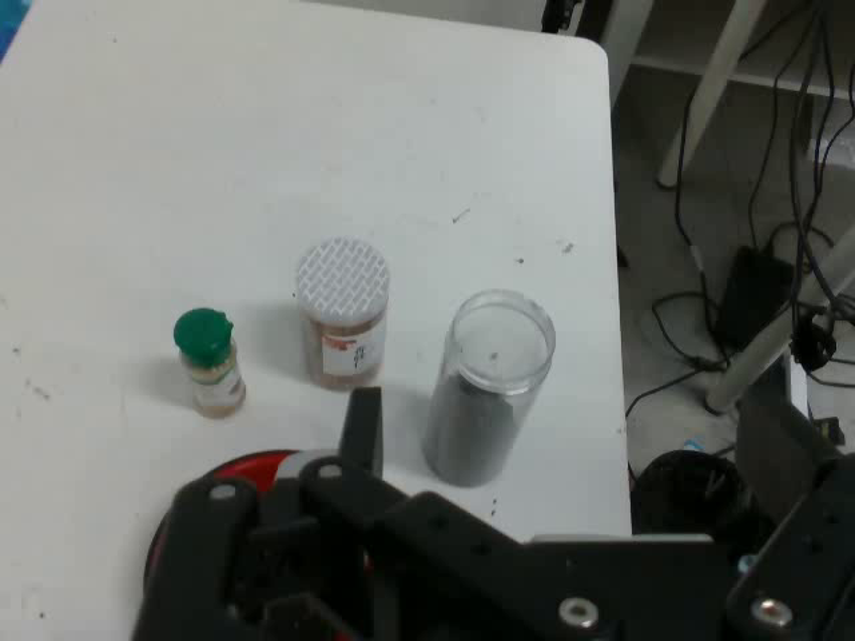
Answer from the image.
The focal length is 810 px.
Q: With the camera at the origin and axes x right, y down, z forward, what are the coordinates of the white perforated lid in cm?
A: [-5.9, -3.1, 54.7]
